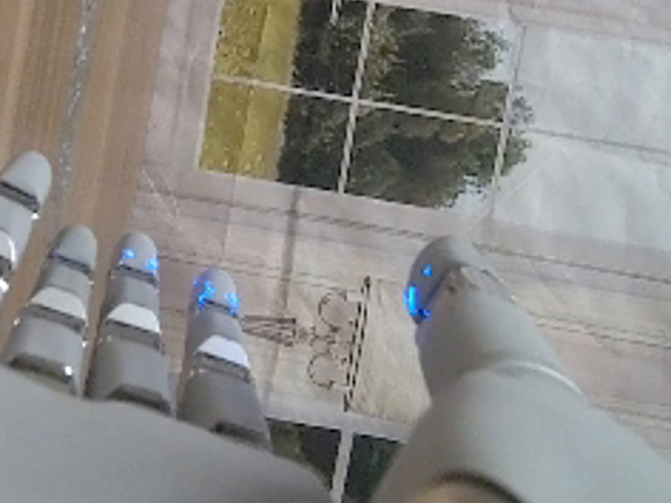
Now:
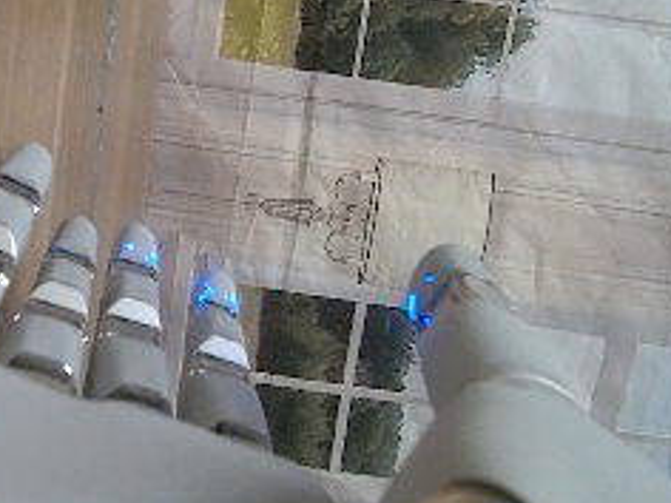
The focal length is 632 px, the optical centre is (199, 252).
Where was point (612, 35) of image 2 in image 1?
[606, 159]
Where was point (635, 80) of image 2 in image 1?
[632, 206]
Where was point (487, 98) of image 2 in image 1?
[478, 219]
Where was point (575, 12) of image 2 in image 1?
[567, 135]
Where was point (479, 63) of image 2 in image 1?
[469, 183]
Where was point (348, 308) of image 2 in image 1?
[332, 437]
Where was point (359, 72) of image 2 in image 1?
[345, 188]
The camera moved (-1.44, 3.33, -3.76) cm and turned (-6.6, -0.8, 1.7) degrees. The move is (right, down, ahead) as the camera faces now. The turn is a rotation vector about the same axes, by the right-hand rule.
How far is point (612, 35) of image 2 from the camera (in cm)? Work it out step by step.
Match in image 1: (606, 159)
Lens distortion: small, but non-square pixels can throw off triangulation
Depth by eye: about 55.8 cm
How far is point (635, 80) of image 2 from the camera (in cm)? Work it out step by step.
Match in image 1: (632, 206)
Lens distortion: small, but non-square pixels can throw off triangulation
Depth by eye: about 56.3 cm
